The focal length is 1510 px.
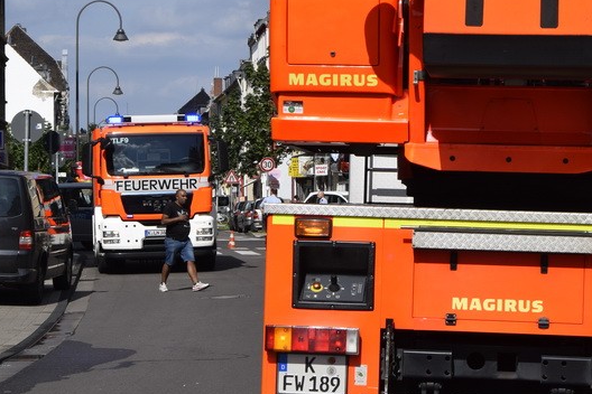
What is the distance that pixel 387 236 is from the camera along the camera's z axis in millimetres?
7504

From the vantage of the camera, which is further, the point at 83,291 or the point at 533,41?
the point at 83,291

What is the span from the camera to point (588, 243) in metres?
7.33

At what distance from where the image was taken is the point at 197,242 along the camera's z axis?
1207 inches

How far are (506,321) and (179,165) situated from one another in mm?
24359

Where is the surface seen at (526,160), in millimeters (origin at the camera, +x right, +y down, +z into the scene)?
(1260, -199, 8202)

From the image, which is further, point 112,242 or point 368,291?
point 112,242

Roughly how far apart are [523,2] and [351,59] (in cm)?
123

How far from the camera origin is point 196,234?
100ft

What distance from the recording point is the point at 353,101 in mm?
8431

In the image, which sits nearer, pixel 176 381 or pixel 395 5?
pixel 395 5

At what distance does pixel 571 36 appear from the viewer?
756cm

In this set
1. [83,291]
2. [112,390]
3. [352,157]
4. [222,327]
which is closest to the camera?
[352,157]

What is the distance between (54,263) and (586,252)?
57.1ft

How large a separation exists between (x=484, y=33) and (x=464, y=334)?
5.00 feet

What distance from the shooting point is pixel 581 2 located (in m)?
7.49

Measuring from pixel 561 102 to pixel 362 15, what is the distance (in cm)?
120

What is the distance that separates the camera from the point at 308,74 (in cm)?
845

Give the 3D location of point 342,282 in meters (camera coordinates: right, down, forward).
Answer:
(0.23, 0.43, 7.56)

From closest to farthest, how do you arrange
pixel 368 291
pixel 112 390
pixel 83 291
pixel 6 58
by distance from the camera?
pixel 368 291 → pixel 112 390 → pixel 83 291 → pixel 6 58

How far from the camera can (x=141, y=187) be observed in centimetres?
3118

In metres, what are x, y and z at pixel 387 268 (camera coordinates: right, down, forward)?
(0.45, 0.35, 7.50)

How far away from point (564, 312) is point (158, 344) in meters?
10.3
